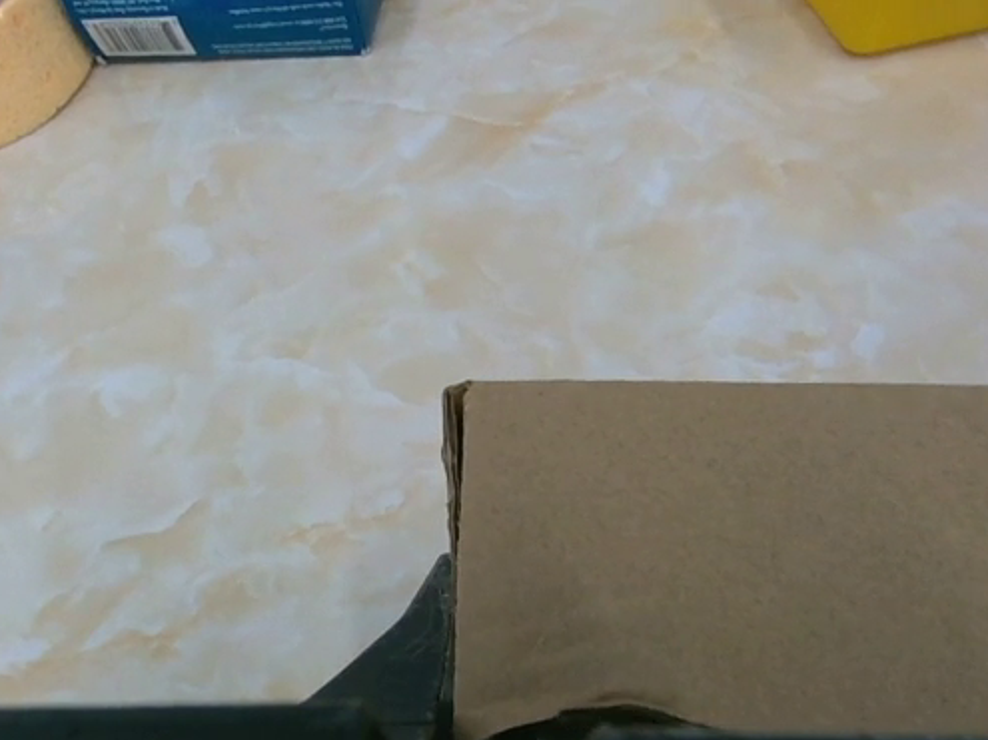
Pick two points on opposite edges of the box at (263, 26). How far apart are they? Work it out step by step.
Actual size ≈ 11.3 cm
Endpoints: (78, 26), (374, 26)
Size in the image = 374 - 78 = 296 px
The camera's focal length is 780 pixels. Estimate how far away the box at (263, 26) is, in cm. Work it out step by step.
Distance from the camera = focal length · actual size / size in the image = 780 · 11.3 / 296 = 29.8 cm
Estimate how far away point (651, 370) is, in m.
0.210
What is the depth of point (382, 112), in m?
0.279
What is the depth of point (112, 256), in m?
0.255
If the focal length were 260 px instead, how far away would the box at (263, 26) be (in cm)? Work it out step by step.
Distance from the camera = focal length · actual size / size in the image = 260 · 11.3 / 296 = 9.9 cm
